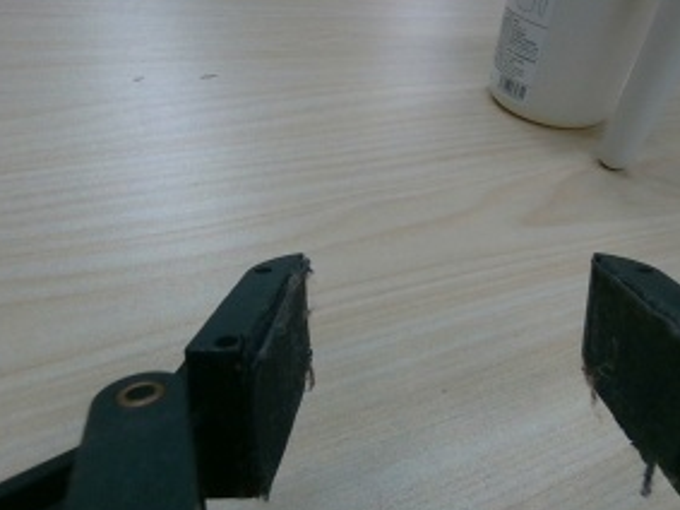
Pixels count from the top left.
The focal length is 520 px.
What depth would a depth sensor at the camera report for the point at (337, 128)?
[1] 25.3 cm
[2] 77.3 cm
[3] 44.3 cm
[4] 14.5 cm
[1]
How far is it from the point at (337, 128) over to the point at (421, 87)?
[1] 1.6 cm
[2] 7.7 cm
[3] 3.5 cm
[2]
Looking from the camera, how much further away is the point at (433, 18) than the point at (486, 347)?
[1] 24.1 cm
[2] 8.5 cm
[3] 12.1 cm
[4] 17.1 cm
[1]
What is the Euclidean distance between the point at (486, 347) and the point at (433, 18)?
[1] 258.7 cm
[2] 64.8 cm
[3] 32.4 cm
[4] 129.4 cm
[3]
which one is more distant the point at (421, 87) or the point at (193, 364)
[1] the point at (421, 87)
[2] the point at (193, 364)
[1]
